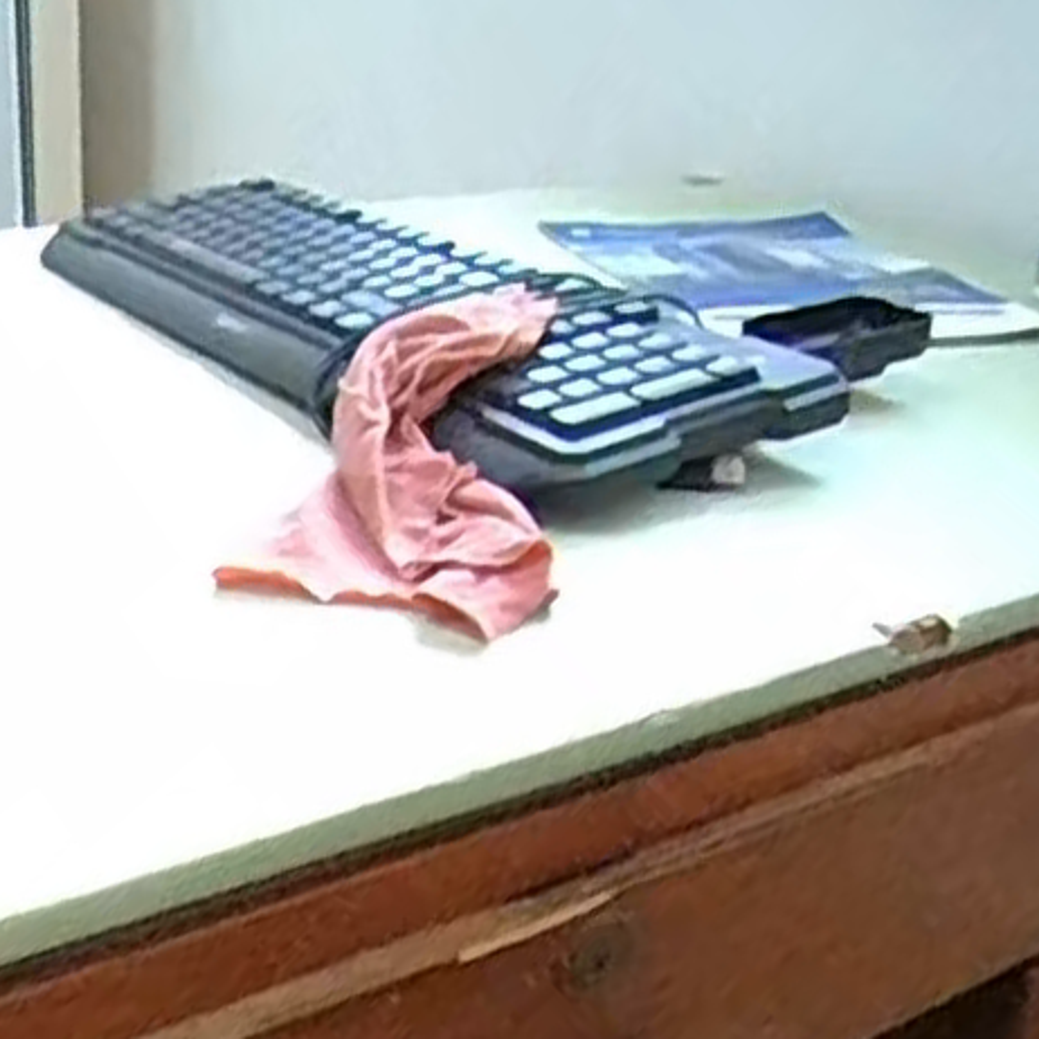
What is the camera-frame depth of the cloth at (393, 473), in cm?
56.3
